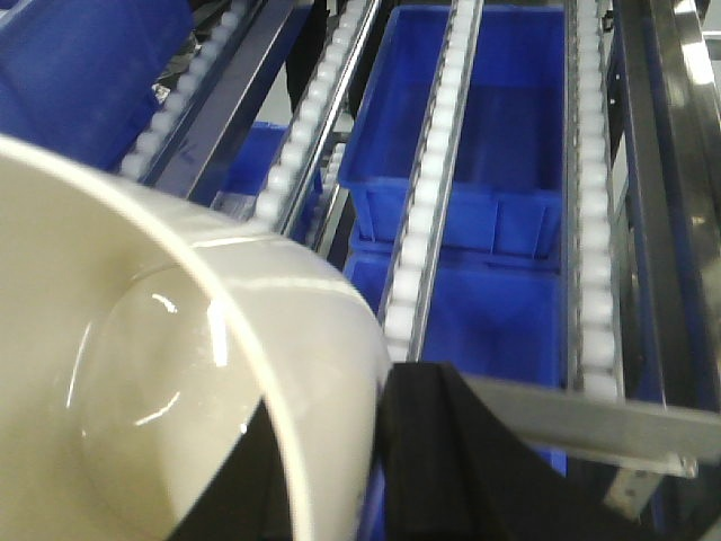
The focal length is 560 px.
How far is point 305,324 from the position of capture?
0.09m

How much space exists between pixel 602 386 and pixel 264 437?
38.9cm

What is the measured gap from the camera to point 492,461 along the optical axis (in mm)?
81

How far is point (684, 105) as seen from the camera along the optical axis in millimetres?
521

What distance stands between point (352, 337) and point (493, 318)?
84.7cm

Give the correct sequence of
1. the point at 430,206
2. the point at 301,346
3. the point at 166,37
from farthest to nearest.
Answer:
the point at 166,37 > the point at 430,206 > the point at 301,346

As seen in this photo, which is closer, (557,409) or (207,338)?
(207,338)

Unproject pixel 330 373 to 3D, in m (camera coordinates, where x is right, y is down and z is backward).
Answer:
(-0.005, 0.020, -0.091)

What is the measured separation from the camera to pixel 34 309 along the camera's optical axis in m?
0.15

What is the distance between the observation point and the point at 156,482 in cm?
16.5

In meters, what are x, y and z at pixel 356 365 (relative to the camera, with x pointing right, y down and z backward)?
(-0.001, 0.021, -0.102)

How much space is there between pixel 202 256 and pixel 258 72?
582mm

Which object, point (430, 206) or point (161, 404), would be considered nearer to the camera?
point (161, 404)

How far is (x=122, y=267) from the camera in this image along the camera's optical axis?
0.16 meters

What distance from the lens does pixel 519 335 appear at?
0.91m

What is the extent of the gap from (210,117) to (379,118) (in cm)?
45.8

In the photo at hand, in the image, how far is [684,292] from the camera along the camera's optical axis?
419mm

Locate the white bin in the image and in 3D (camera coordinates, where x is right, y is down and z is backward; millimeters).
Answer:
[148, 373], at (-63, 36, -167)
